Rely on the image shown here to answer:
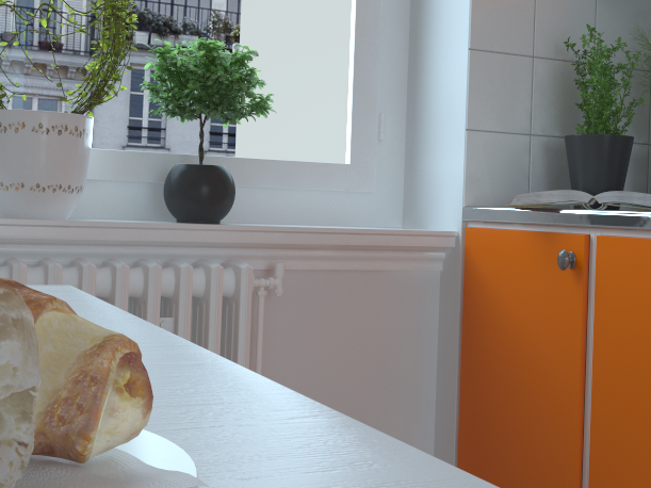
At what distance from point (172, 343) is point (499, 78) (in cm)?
181

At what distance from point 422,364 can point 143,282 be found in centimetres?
75

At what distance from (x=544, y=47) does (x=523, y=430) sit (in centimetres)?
91

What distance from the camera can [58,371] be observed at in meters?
0.26

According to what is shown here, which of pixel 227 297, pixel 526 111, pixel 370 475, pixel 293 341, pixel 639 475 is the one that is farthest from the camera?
pixel 526 111

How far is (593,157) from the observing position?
210 cm

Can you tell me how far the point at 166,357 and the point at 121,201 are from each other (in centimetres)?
167

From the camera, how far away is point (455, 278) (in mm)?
2212

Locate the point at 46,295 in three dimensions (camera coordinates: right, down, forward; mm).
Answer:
(-82, 15, 278)

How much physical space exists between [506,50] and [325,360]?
838 millimetres

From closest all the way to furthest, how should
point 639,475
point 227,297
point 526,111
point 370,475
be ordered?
point 370,475 → point 639,475 → point 227,297 → point 526,111

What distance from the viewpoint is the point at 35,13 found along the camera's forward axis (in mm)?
1984

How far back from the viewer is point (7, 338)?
23 centimetres

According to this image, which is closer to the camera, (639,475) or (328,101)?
(639,475)

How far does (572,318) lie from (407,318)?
0.48 m

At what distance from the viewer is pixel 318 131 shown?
229 centimetres

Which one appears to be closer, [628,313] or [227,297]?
[628,313]

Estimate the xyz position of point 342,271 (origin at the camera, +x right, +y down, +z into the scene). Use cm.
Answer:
(4, 6, 215)

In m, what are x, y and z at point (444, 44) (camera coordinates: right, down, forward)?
(0.29, -0.48, 2.26)

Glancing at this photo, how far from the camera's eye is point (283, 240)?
2.02 metres

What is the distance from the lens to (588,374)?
1.83 meters

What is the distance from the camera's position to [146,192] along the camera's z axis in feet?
6.98

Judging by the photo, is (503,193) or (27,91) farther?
(503,193)
